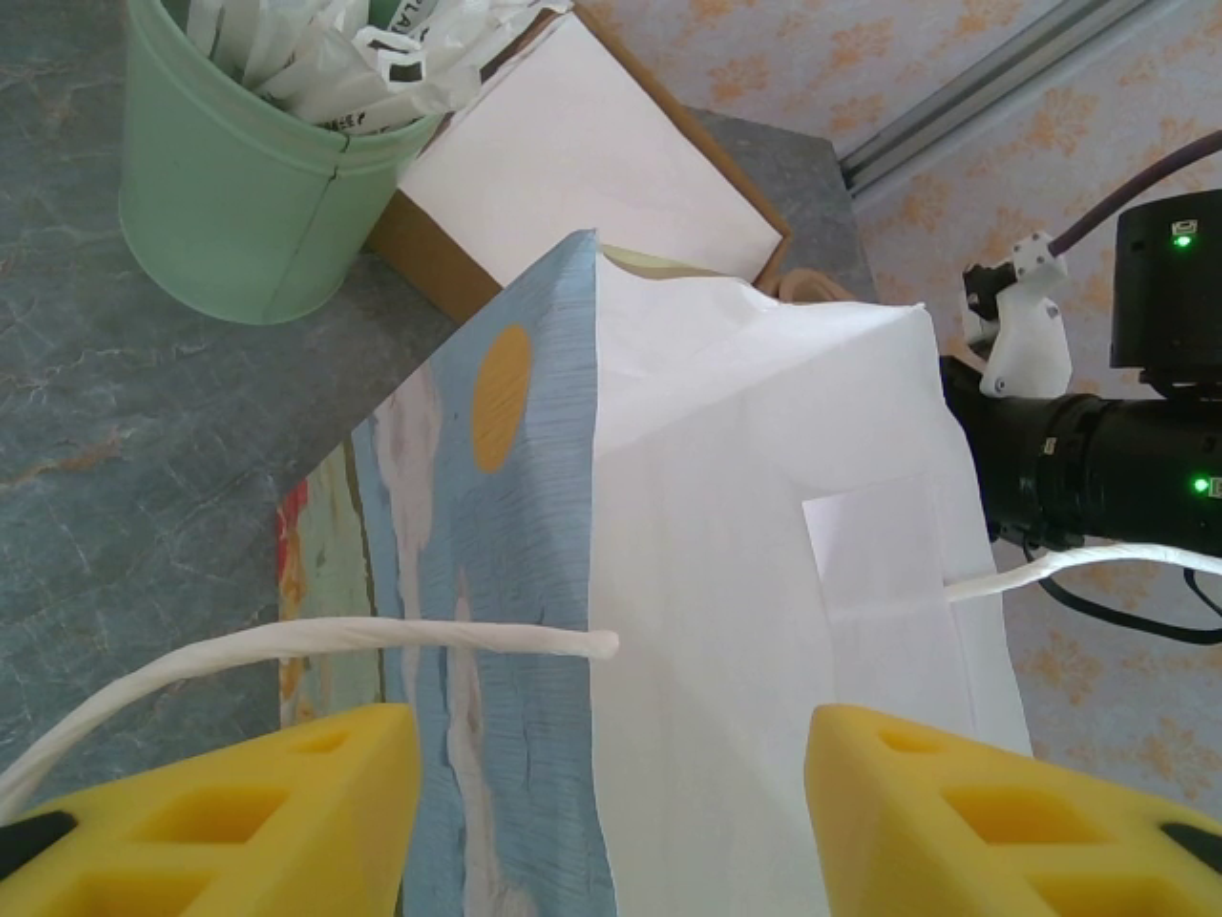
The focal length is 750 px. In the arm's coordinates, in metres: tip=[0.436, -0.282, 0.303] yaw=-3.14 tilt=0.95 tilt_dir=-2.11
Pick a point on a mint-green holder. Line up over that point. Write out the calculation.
Mint-green holder: pixel (252, 205)
Going straight down, the gripper lands at: (226, 720)
Gap right in the picture ≈ -0.032 m, ignoring height (the point only appears right of the landing spot because of the viewpoint)
Gap up in the picture ≈ 0.181 m
Picture right, in the arm's axes = (cos(yaw), sin(yaw)) = (cos(-3.14), sin(-3.14)) = (-1.000, -0.002)
Picture up, in the arm's axes = (-sin(yaw), cos(yaw)) = (0.002, -1.000)
Move = gap right × picture right + gap up × picture up = -0.032 × (-1.000, -0.002) + 0.181 × (0.002, -1.000) = (0.032, -0.181) m
Target = tip + move = (0.436, -0.282) + (0.032, -0.181) = (0.468, -0.463) m
Distance to move = √(0.032² + (-0.181)²) = 0.184 m
Lined up before the move (within 0.02 m)? 0.184 ≥ 0.02, so no
